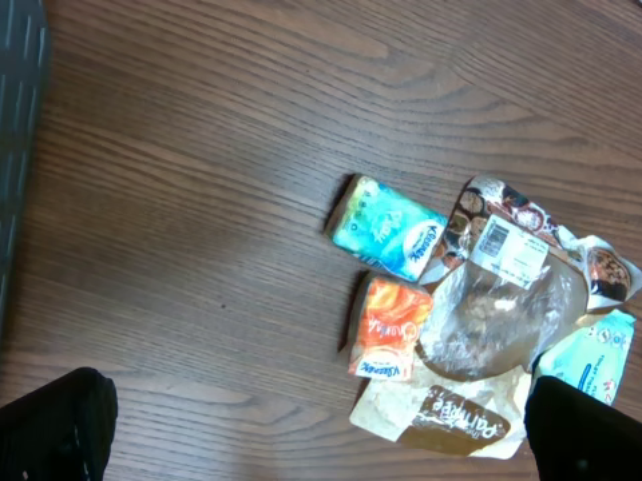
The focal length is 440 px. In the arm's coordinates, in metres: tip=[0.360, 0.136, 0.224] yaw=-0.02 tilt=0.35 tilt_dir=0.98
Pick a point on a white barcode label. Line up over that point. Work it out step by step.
White barcode label: at (510, 251)
Going straight down, the gripper lands at: (255, 236)
Gap right in the image ≈ 0.187 m
Gap up in the image ≈ -0.010 m
Image right, in the arm's axes = (cos(yaw), sin(yaw)) = (cos(-0.02), sin(-0.02)) = (1.000, -0.020)
Image up, in the arm's axes = (-sin(yaw), cos(yaw)) = (0.020, 1.000)
Move = gap right * image right + gap up * image up = 0.187 * (1.000, -0.020) + (-0.010) * (0.020, 1.000) = (0.187, -0.014) m
Target = tip + move = (0.360, 0.136) + (0.187, -0.014) = (0.547, 0.122) m
Length of the move = sqrt(0.187^2 + (-0.014)^2) = 0.188 m
Lined up before moving (within 0.02 m)? 0.188 >= 0.02, so no
